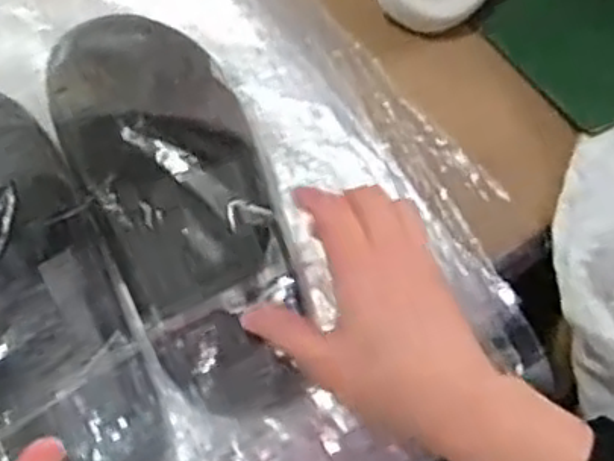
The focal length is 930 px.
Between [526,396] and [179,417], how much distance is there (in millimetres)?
176

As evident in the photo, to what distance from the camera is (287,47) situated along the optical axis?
61.5cm

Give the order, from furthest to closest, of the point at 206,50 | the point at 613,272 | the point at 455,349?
the point at 206,50 > the point at 613,272 > the point at 455,349

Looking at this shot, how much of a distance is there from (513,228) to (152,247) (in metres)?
0.22

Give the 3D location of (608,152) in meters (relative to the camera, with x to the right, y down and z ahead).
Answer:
(0.177, -0.046, 0.563)

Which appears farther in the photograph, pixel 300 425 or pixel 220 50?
pixel 220 50

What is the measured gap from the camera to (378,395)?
0.46 meters

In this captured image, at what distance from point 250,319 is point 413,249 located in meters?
0.09

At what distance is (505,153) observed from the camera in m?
0.59

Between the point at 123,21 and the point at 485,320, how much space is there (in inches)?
11.54

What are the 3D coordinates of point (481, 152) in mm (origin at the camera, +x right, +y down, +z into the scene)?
(109, -49, 596)

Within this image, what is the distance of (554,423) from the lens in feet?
1.46

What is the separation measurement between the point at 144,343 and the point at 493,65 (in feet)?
1.00

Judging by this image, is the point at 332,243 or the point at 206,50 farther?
the point at 206,50

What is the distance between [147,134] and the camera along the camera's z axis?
505 millimetres

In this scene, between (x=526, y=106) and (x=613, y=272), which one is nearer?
(x=613, y=272)

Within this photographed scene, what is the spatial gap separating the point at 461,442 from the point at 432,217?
16.0 cm

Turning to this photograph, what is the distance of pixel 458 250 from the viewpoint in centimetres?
55.4

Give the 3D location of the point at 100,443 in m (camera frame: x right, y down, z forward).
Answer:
(-0.102, 0.105, 0.455)

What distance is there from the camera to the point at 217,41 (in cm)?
61.2

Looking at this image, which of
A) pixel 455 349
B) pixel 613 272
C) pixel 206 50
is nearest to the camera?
pixel 455 349

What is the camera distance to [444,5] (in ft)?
2.01

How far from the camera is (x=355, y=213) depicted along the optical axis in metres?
0.49
